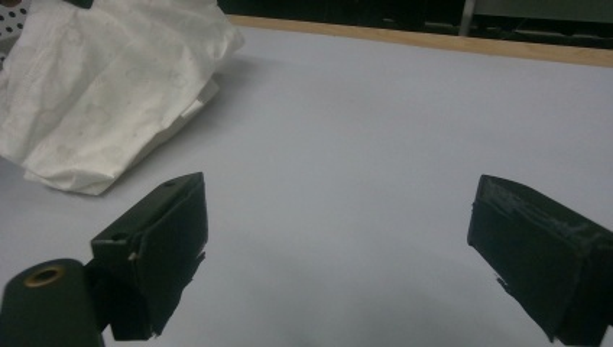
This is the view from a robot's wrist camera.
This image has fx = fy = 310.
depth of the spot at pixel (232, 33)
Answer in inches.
Depth: 11.8 in.

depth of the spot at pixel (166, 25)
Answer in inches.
Depth: 10.9 in.

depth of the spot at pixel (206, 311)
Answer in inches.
Depth: 6.8 in.

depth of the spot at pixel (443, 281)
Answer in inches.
Depth: 6.6 in.

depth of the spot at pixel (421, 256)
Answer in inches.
Depth: 7.1 in.

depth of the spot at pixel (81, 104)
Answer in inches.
Depth: 10.3 in.

